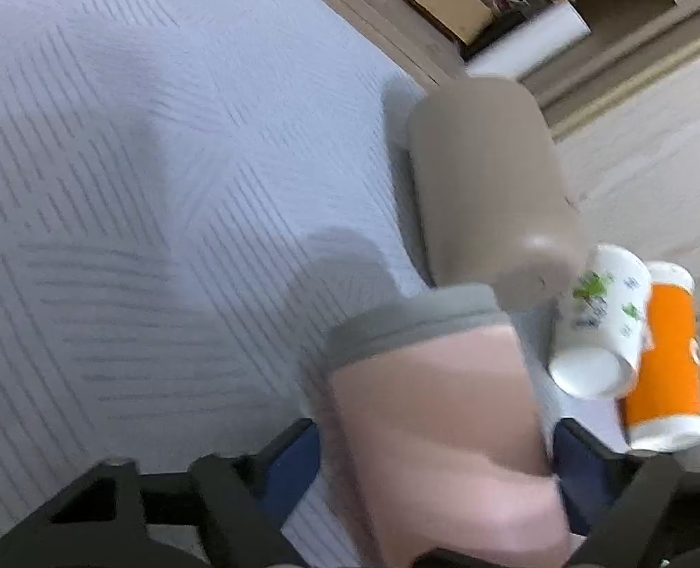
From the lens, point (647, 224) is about 0.65 m away.
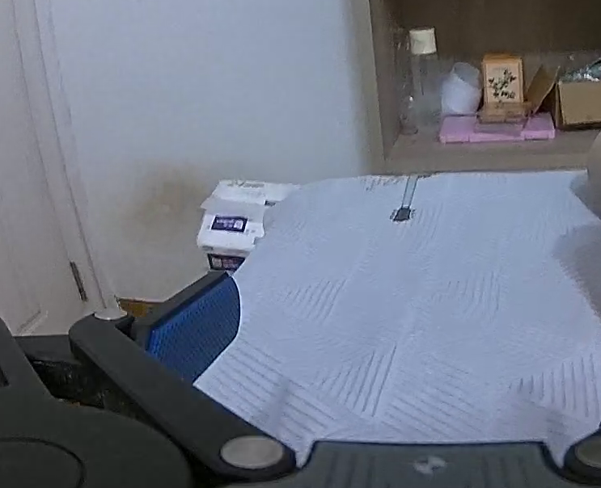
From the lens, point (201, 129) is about 1.31 m away.
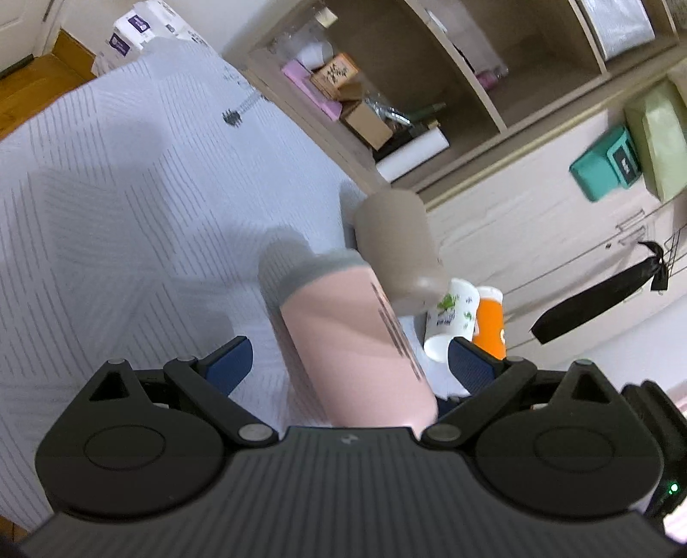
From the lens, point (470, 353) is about 0.12 m away.
